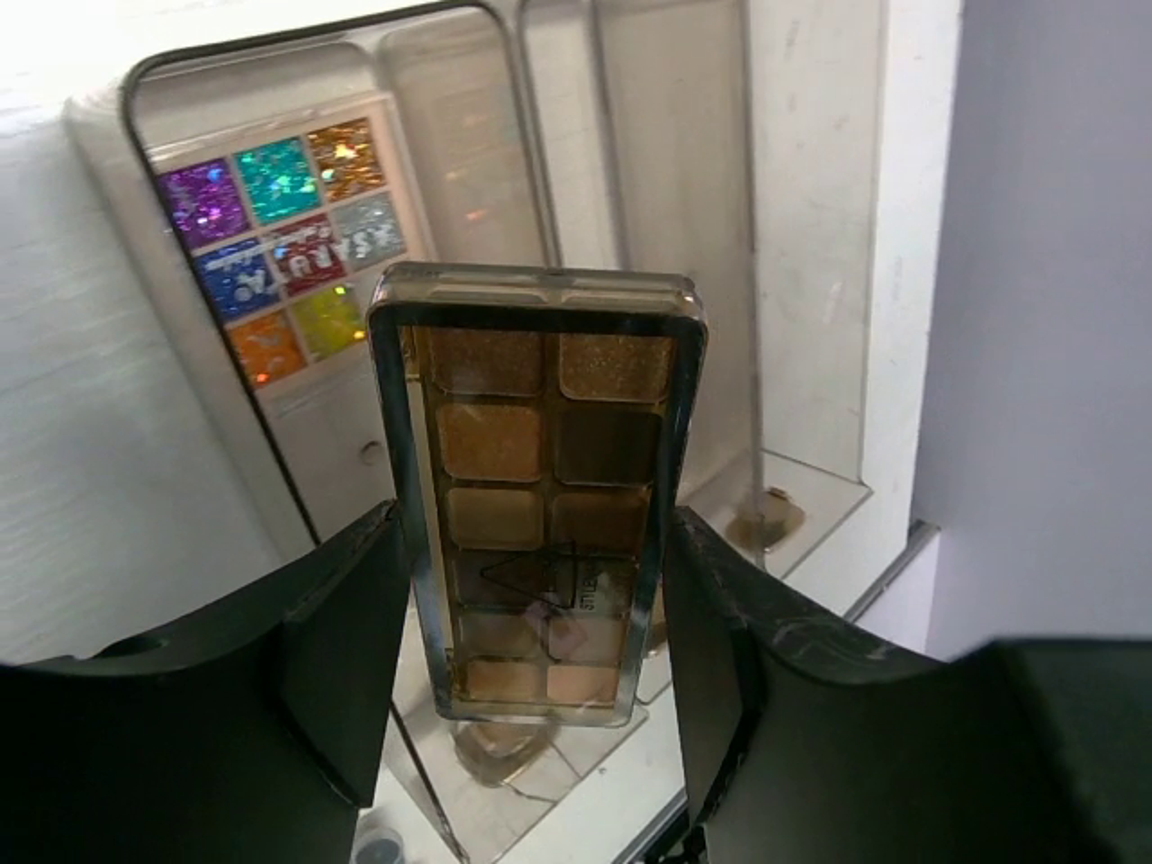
To reach the brown eyeshadow palette near (537,387), the pink multicolour palette near (281,220) would have to move horizontally in the image, toward the right.
versus the brown eyeshadow palette near (537,387), the pink multicolour palette near (281,220) in camera depth: farther
the on-screen vertical direction for getting the brown eyeshadow palette near (537,387) to the pink multicolour palette near (281,220) is up
